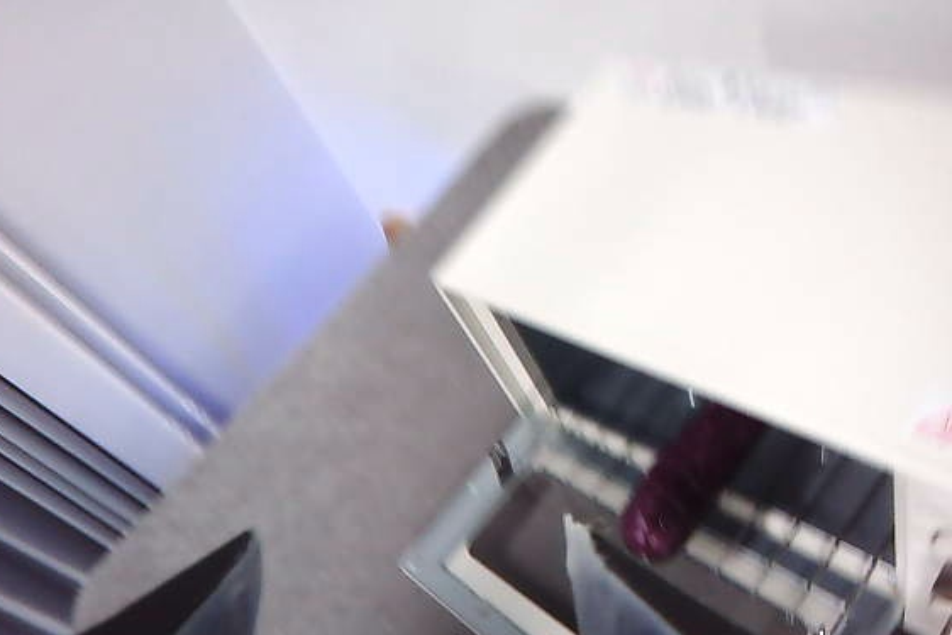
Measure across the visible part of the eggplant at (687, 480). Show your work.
Actual size: about 4.0 cm
Endpoints: (656, 459), (715, 499)
Size in pixels = sqrt((715 - 656)^2 + (499 - 459)^2) = 71 px
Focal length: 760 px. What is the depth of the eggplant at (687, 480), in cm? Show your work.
Distance = focal length * actual size / size in pixels = 760 * 4.0 / 71 = 42.8 cm
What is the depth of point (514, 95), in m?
0.891
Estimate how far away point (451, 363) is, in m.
0.741
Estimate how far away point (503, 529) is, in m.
0.610
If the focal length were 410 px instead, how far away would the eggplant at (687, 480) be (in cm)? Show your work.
Distance = focal length * actual size / size in pixels = 410 * 4.0 / 71 = 23.1 cm
